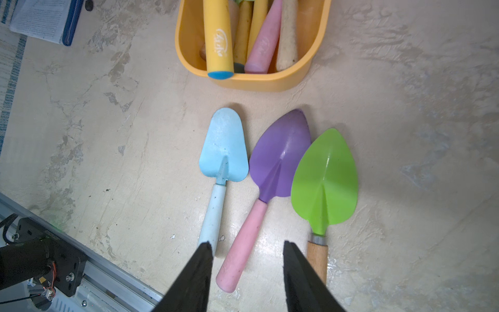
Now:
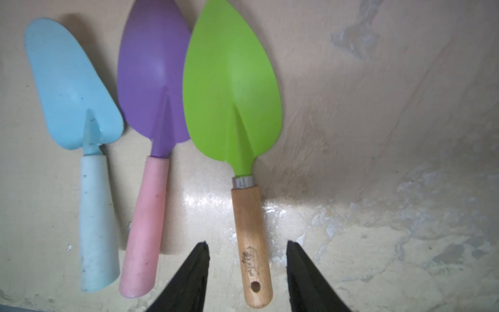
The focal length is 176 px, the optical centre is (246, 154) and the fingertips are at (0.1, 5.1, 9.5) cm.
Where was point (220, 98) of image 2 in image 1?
[315, 180]
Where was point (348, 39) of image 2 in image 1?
[413, 172]
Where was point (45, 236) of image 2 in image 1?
[160, 223]
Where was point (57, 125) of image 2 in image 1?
[204, 159]
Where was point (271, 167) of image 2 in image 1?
[338, 236]
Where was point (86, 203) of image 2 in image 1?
[211, 215]
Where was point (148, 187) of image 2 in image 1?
[253, 219]
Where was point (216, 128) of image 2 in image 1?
[308, 197]
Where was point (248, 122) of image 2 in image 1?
[329, 200]
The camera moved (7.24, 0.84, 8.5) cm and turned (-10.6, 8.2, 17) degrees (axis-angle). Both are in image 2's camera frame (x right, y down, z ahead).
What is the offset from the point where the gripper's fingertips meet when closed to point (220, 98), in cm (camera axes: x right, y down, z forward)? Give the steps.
Match in image 1: (315, 180)
Lens distortion: small
Without the rotation = (315, 180) rotated by (10.6, -8.2, -17) degrees = (287, 131)
Disparity in x = 287 - 220 = 67 px
Pixels from centre = 287 - 246 = 41 px
Depth = (focal length × move right - pixels from centre × move ahead) / disparity = (176 × 7.24 - 41 × 8.5) / 67 = (1274.24 - 348.5) / 67 = 925.74 / 67 = 13.8 cm
Right of the camera ≈ -2.0 cm
Down from the camera ≈ -4.1 cm
From the fingertips = (right, down, depth) - fingertips = (-2.0, -4.1, 13.8) - (0.1, 5.1, 9.5) = (-2.1, -9.2, 4.3) cm
Is that point where the fingertips would close? no
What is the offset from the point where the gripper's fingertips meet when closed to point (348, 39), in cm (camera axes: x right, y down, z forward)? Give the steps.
Match in image 1: (413, 172)
Lens distortion: small, but non-square pixels can throw off triangulation
Depth by eye ≈ 12.3 cm
Right of the camera ≈ 7.2 cm
Down from the camera ≈ -7.5 cm
From the fingertips = (right, down, depth) - fingertips = (7.2, -7.5, 12.3) - (0.1, 5.1, 9.5) = (7.1, -12.6, 2.8) cm
Is that point where the fingertips would close? no
